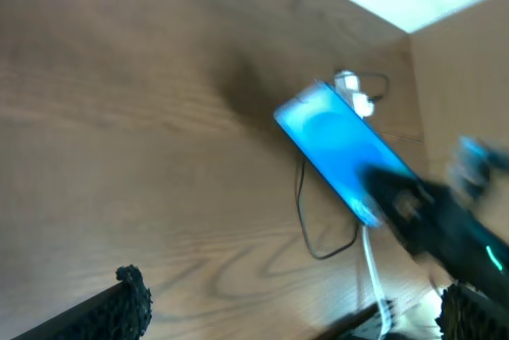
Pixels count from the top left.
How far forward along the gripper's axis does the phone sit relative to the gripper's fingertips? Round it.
~27 centimetres
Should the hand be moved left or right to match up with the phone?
Right
